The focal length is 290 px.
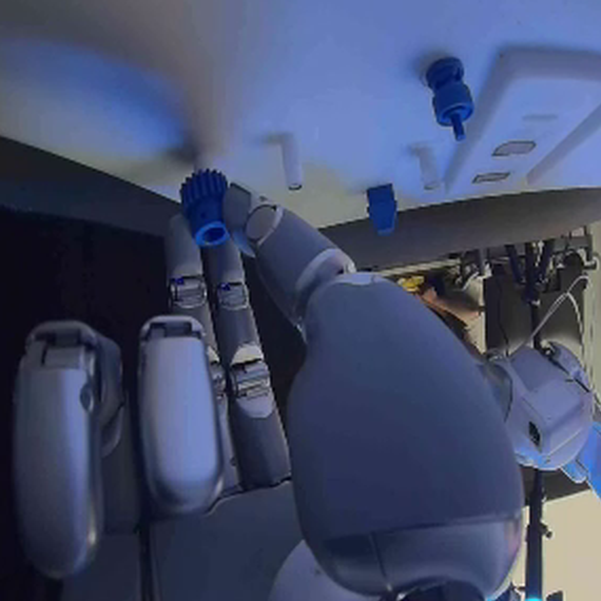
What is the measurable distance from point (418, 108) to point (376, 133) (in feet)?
0.07

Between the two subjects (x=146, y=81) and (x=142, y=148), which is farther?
(x=142, y=148)

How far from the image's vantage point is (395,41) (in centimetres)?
6.9

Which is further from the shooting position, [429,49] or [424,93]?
[424,93]

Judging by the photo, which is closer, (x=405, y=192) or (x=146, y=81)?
(x=146, y=81)

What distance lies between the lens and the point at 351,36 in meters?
0.07

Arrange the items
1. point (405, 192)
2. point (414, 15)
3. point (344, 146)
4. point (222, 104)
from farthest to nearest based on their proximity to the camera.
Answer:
point (405, 192)
point (344, 146)
point (222, 104)
point (414, 15)

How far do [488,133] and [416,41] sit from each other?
0.196ft

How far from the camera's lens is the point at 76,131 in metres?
0.07

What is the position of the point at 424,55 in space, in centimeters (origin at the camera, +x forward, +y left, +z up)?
(7.4, -4.0, 6.3)

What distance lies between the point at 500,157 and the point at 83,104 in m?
0.18

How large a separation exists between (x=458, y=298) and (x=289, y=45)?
1.64 meters

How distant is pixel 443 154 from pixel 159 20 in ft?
0.47

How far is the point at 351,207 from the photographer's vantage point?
0.22 metres

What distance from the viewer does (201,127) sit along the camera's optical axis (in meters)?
0.10

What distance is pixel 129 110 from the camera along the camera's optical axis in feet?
0.25

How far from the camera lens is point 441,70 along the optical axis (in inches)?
3.01

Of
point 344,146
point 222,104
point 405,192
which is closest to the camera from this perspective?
point 222,104

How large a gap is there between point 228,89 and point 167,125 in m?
0.03

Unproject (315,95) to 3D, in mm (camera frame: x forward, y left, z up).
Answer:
(91, -5, 58)

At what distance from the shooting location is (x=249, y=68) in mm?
74

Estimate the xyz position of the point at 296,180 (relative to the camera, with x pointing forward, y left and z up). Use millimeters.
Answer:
(115, 2, 40)

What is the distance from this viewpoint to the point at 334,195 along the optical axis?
18.7 centimetres
